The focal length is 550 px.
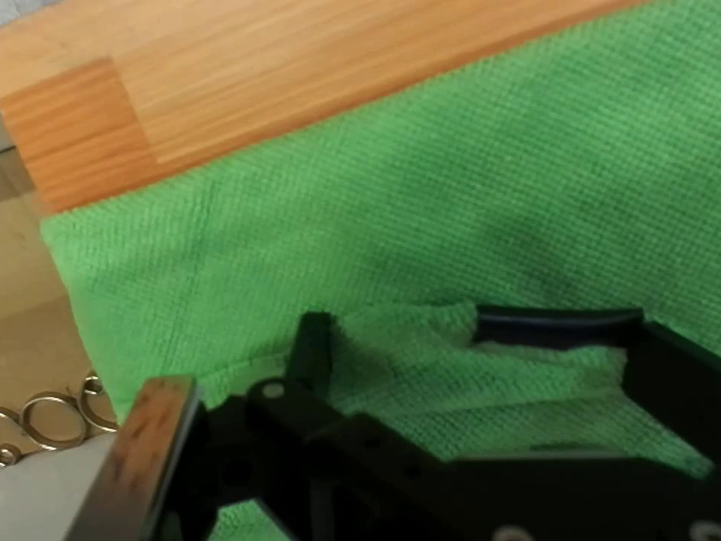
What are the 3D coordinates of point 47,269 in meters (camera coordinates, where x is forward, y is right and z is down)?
(0.279, -0.153, -0.001)

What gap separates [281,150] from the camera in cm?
15.4

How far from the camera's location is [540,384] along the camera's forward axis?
15.1cm

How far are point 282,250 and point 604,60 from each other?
3.93 inches

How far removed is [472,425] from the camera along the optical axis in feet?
0.510

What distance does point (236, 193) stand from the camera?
158mm

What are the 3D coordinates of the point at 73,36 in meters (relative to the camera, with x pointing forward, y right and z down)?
(0.160, -0.080, -0.066)

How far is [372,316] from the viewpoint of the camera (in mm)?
157

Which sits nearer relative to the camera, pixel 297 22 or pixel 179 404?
pixel 179 404

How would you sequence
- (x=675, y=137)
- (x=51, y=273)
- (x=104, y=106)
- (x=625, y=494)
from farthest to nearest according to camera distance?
(x=51, y=273) → (x=104, y=106) → (x=675, y=137) → (x=625, y=494)

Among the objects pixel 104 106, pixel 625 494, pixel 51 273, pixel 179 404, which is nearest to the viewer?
pixel 625 494

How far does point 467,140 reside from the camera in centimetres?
14.4

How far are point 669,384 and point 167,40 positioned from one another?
0.160m

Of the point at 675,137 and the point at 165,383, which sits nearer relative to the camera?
the point at 165,383

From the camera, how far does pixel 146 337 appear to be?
0.572ft

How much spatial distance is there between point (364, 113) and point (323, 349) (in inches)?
2.52

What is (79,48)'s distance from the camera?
0.160 metres

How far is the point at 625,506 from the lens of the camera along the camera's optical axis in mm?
83

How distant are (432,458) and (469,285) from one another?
0.074 meters

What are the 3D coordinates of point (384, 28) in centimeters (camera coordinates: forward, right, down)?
(14.4, 0.7, -6.4)

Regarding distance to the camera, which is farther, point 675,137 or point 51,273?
point 51,273

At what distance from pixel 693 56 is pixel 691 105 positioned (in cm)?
1.2

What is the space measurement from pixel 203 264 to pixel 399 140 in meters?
0.069
